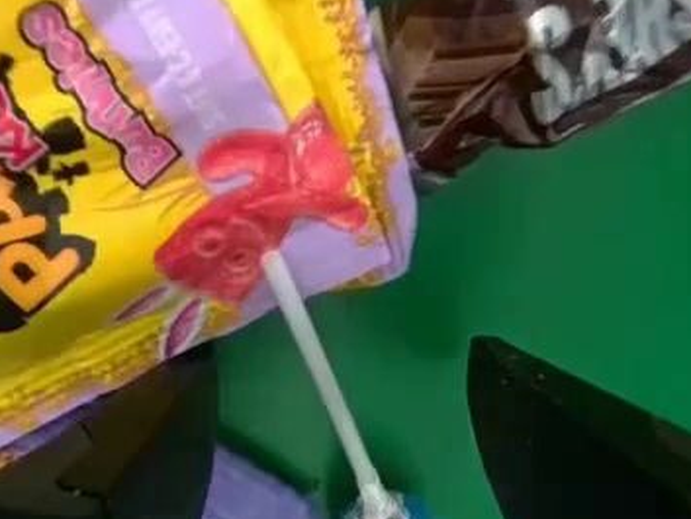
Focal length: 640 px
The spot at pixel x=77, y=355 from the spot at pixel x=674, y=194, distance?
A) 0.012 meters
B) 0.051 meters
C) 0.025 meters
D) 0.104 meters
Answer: D)
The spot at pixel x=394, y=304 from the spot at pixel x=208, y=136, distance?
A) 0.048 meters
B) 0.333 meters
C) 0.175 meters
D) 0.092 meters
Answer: A)
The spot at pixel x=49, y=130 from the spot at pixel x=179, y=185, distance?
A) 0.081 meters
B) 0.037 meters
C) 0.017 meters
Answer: C)
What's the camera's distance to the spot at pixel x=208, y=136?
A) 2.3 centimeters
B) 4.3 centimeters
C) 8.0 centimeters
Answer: C)
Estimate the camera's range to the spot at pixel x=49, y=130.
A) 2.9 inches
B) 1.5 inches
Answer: A)
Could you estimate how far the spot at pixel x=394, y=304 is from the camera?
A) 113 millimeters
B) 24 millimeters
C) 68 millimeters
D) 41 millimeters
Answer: A)
